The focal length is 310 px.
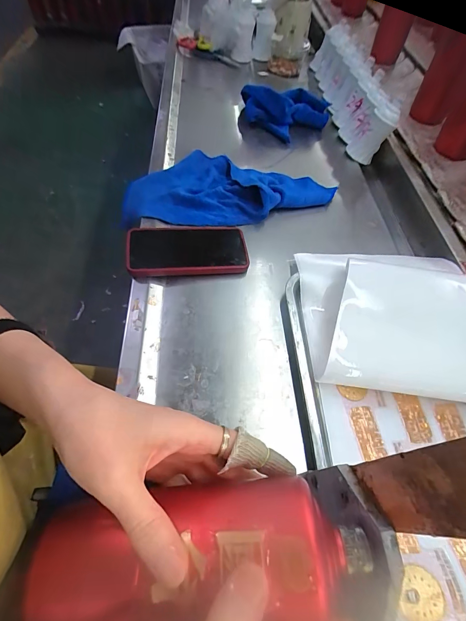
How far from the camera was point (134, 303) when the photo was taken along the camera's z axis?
0.396 meters

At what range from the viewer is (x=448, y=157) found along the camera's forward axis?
0.678 meters

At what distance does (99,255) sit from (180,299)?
3.224ft

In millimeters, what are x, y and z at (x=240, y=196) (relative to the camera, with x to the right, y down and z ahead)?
(12, -190, 516)

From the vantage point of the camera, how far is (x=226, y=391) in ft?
1.149

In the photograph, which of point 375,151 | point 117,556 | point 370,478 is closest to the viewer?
point 117,556

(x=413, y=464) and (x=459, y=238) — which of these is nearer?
(x=413, y=464)

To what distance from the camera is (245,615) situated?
0.143 m

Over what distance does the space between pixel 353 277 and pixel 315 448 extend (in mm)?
209

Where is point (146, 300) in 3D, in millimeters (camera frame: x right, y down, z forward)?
(-113, -13, 402)

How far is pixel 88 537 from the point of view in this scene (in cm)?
19.5

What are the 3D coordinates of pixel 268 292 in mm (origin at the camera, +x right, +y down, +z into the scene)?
(50, -25, 435)

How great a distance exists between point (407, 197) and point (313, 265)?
0.303 meters

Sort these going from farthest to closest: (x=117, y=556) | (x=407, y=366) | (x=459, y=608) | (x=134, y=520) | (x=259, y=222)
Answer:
(x=259, y=222) → (x=407, y=366) → (x=459, y=608) → (x=117, y=556) → (x=134, y=520)

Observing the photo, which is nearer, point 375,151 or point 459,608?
point 459,608

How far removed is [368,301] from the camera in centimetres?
38.5

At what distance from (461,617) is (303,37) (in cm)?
127.3

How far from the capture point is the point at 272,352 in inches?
15.19

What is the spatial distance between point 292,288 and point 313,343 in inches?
3.10

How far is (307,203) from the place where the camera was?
1.772 feet

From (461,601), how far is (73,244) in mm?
1517

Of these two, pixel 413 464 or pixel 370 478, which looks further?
pixel 370 478

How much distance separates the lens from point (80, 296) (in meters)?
1.266
